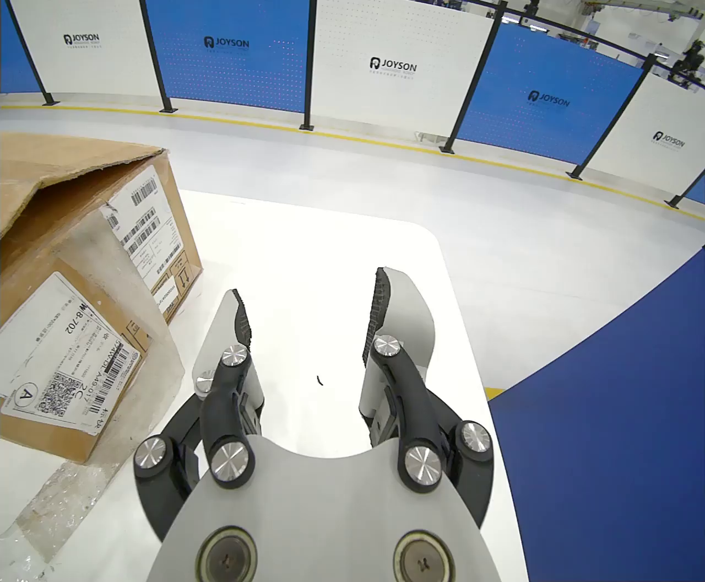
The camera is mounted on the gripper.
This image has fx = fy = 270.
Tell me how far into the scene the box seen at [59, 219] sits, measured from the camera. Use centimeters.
17.9 centimeters
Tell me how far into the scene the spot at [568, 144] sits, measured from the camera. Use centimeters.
243.2 centimeters
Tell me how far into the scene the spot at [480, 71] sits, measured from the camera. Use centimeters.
214.3 centimeters
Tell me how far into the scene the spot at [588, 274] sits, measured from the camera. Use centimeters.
158.4 centimeters
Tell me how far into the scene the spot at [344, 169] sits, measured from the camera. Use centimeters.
211.8 centimeters
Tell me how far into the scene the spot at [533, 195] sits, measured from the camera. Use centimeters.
219.7 centimeters
